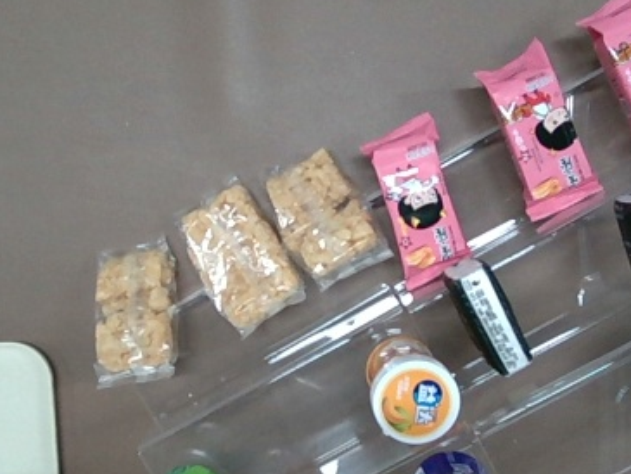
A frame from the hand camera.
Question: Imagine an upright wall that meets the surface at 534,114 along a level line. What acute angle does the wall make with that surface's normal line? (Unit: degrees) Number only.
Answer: 5

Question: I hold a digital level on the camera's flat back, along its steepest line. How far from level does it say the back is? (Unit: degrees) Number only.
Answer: 2

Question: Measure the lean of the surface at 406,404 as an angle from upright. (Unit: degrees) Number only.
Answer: 88

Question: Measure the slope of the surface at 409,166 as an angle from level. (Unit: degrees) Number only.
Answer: 2

